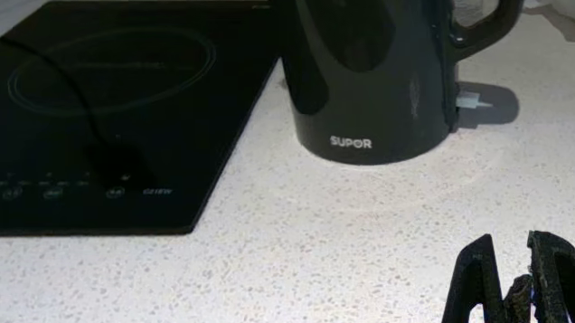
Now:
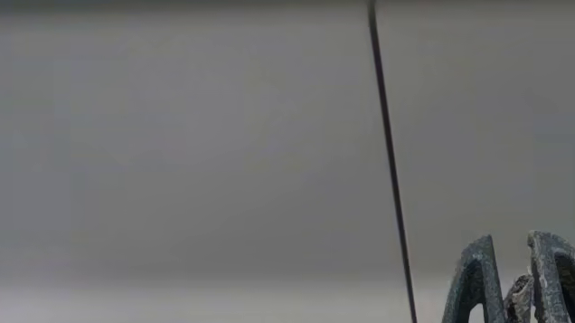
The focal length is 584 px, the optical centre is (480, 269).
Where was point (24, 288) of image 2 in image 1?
out of view
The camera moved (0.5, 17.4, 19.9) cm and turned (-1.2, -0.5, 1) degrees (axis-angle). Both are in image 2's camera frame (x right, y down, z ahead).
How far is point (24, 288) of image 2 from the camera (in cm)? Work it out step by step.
Match in image 1: out of view, so can't triangulate
Depth by eye: about 31.7 cm
